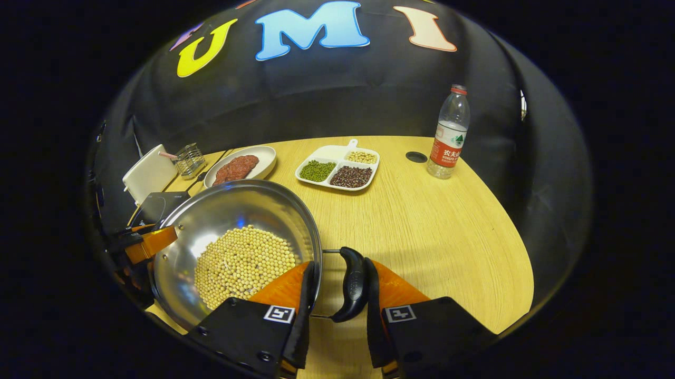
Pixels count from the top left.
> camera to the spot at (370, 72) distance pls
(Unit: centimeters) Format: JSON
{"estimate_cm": 38.0}
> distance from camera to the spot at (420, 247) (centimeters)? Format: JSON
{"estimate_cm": 20.6}
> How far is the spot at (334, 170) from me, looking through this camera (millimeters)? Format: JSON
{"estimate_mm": 346}
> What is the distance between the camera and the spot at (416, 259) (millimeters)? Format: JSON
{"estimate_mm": 192}
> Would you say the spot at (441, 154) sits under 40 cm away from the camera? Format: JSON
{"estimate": true}
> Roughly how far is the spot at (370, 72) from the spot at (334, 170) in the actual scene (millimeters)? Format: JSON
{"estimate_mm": 379}
